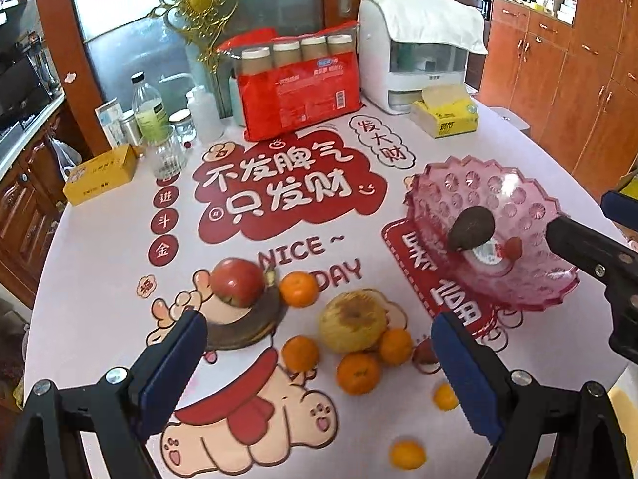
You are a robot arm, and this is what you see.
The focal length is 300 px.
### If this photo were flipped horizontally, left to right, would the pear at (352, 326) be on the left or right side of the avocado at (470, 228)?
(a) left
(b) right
b

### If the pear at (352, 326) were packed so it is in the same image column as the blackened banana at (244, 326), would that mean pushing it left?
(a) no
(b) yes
b

